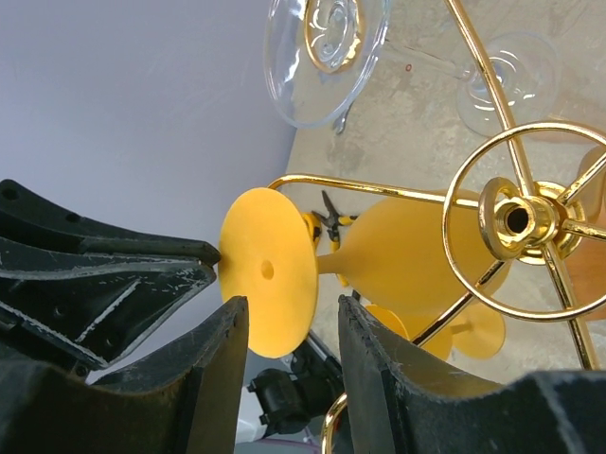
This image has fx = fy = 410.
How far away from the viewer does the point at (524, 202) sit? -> ~10.9 cm.
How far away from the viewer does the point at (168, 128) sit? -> ~64.1 cm.
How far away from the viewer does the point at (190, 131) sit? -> ~66.4 cm.
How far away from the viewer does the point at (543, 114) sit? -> ~41.7 cm.
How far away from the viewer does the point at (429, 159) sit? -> ~52.4 cm.
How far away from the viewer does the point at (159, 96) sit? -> ~61.5 cm.
